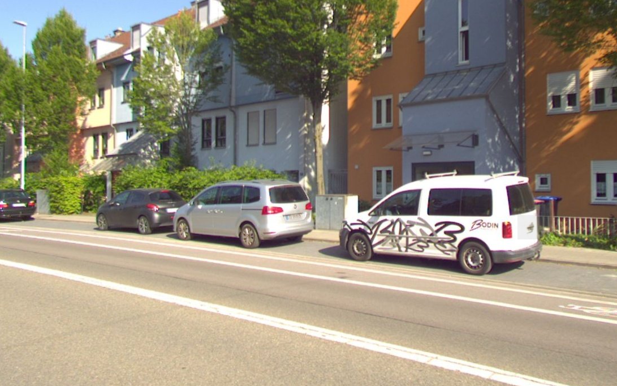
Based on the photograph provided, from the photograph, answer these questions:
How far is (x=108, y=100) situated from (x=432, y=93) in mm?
23105

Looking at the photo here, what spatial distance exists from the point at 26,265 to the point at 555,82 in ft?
50.4

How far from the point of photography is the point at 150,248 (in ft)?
53.5

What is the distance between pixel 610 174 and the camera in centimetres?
1643

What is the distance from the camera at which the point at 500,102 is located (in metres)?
17.1

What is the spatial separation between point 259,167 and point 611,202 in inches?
562

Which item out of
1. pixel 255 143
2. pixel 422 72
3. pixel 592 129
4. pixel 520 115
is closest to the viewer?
pixel 592 129

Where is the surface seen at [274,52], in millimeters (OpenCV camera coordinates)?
(-1128, -4469, 18268)

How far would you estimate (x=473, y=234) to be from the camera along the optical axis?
34.9ft

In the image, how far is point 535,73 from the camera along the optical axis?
1779 cm

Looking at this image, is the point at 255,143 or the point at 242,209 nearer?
the point at 242,209

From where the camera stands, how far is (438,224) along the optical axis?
11065 mm

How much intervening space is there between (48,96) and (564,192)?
25964 millimetres

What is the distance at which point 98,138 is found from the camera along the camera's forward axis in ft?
117

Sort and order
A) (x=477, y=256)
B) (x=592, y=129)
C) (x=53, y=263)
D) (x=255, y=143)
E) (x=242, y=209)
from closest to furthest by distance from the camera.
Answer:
(x=477, y=256)
(x=53, y=263)
(x=242, y=209)
(x=592, y=129)
(x=255, y=143)

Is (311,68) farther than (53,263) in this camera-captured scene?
Yes

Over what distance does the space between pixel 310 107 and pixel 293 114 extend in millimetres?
867

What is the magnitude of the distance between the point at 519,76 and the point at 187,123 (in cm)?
1715

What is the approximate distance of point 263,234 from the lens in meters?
14.2

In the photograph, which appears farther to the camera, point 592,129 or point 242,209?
point 592,129

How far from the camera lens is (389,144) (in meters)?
21.6

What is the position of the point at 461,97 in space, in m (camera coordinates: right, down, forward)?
(4.63, -2.81, 16.90)

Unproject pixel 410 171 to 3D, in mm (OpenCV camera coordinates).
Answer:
(3265, -684, 17991)
